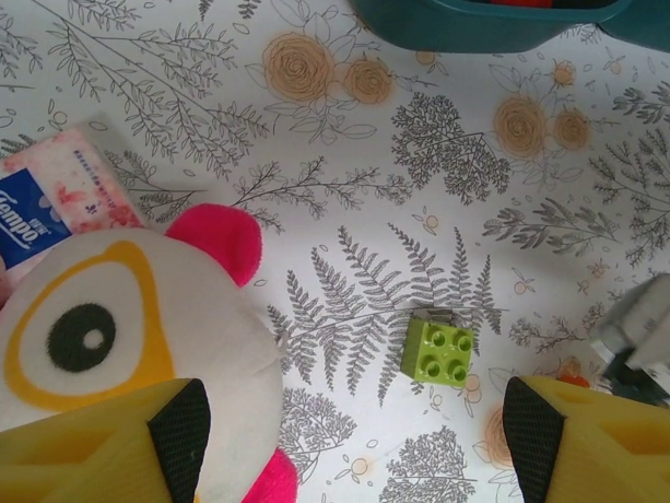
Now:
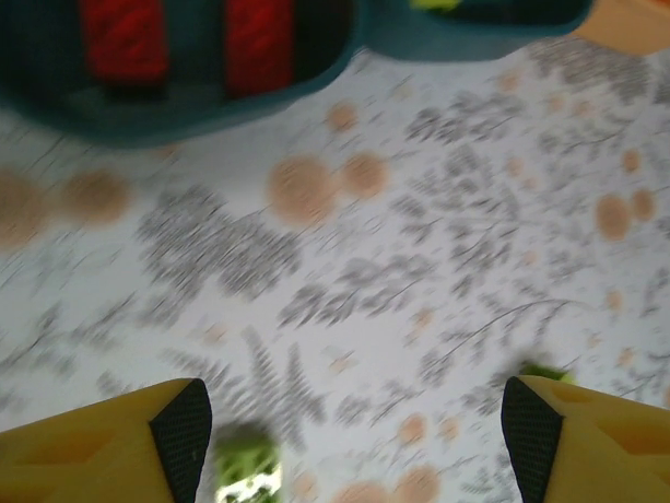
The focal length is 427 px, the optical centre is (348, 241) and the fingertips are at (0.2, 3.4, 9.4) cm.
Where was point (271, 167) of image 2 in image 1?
[502, 99]
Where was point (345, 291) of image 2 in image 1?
[538, 224]
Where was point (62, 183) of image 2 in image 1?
[349, 62]
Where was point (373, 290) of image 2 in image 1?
[560, 231]
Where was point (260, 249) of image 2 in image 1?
[479, 165]
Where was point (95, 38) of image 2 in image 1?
out of view
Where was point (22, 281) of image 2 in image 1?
[305, 129]
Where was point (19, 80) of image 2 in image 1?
out of view
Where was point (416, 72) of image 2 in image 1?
[628, 55]
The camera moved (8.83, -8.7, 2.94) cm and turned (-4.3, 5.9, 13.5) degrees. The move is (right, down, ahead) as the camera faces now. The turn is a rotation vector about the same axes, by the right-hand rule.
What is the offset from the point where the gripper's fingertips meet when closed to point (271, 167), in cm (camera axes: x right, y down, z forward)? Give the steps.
In image 1: (502, 99)
Lens distortion: small
Corrected for the turn = (502, 99) rotated by (4.3, -5.9, -13.5) degrees = (417, 40)
Parallax in x = 417 - 271 = 146 px
Pixels from centre = 417 - 348 = 69 px
Depth = (focal length · move right - pixels from centre · move ahead) / parallax = (427 · 8.83 - 69 · 2.94) / 146 = (3770.41 - 202.86) / 146 = 3567.55 / 146 = 24.4 cm
Right of the camera = (x - centre x) · depth / focal length = (271 - 348) · 24.4 / 427 = -4.4 cm
Down from the camera = (y - centre y) · depth / focal length = (167 - 241) · 24.4 / 427 = -4.2 cm
From the fingertips = (right, down, depth) - fingertips = (-4.4, -4.2, 24.4) - (0.2, 3.4, 9.4) = (-4.6, -7.6, 15.0) cm
Would the fingertips close on that exact spot? no
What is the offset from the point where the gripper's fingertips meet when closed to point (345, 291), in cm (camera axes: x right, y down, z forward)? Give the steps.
In image 1: (538, 224)
Lens distortion: small
Corrected for the turn = (538, 224) rotated by (4.3, -5.9, -13.5) degrees = (477, 156)
Parallax in y = 156 - 291 = -135 px
Pixels from centre = 156 - 241 = -85 px
Depth = (focal length · move down - pixels from centre · move ahead) / parallax = (427 · (-8.7) - (-85) · 2.94) / (-135) = (-3714.9 - (-249.9)) / (-135) = -3465 / (-135) = 25.7 cm
Right of the camera = (x - centre x) · depth / focal length = (345 - 348) · 25.7 / 427 = -0.2 cm
Down from the camera = (y - centre y) · depth / focal length = (291 - 241) · 25.7 / 427 = 3.0 cm
From the fingertips = (right, down, depth) - fingertips = (-0.2, 3.0, 25.7) - (0.2, 3.4, 9.4) = (-0.4, -0.4, 16.3) cm
Would the fingertips close on that exact spot? no
